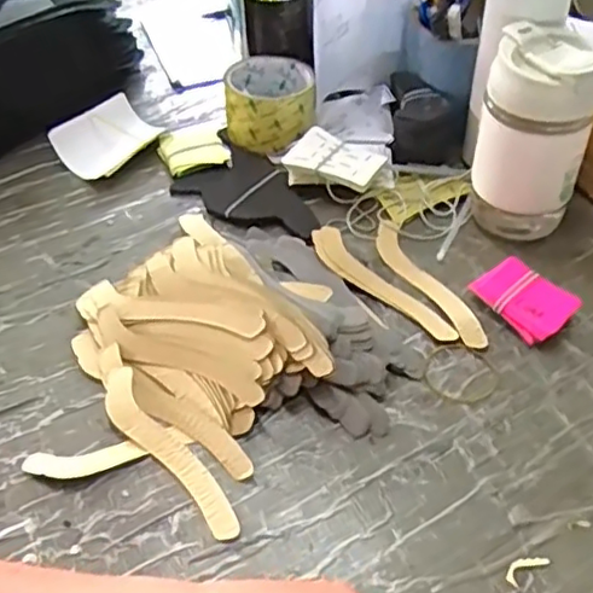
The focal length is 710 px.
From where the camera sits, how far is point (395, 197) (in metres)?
0.622

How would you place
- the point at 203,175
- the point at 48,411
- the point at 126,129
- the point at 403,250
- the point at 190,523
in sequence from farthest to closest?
the point at 126,129 > the point at 203,175 > the point at 403,250 > the point at 48,411 > the point at 190,523

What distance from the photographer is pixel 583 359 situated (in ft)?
1.655

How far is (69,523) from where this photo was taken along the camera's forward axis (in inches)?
16.98

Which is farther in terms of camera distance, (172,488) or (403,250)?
(403,250)

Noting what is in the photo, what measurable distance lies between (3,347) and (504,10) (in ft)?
1.497

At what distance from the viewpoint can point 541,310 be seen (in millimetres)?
511

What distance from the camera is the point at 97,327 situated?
0.526 metres

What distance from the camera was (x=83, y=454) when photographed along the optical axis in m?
0.461

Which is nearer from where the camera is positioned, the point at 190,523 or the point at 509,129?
the point at 190,523

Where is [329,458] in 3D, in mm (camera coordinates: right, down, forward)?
(21, 104, 456)

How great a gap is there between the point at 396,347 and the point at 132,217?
10.81 inches

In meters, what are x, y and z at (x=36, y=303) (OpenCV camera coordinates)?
(-0.206, 0.006, 0.562)

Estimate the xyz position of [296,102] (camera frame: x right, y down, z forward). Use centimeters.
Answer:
(0.0, -17.8, 64.7)

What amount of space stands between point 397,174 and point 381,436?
268mm

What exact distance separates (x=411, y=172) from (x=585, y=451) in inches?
11.63

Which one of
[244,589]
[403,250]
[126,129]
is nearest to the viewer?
[244,589]

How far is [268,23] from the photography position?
0.680 metres

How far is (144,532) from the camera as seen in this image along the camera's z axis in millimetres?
425

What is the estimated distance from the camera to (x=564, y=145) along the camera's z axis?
0.529 metres

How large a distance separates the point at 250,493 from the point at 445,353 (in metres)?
0.173
